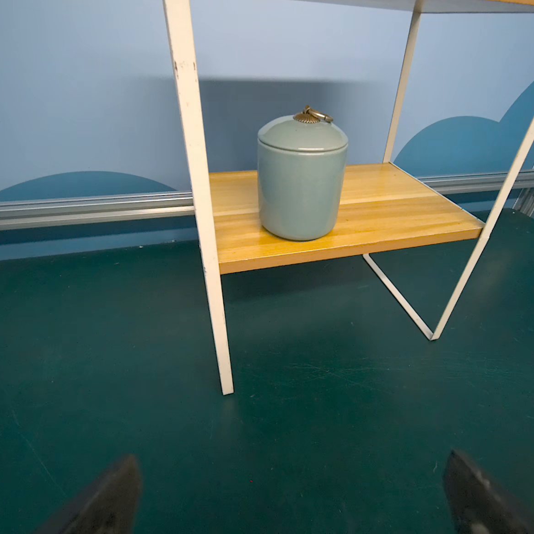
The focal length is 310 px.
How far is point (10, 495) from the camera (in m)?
0.252
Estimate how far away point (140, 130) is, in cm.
47.8
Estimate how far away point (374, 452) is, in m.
0.293
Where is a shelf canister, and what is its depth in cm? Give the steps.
Pixel: (301, 179)
Edges: (257, 173), (344, 173)
Apparent size = 344 - 257 = 87 px
Physical size: about 6.9 cm
Distance from the camera = focal length * physical size / apparent size = 310 * 6.9 / 87 = 24.6 cm
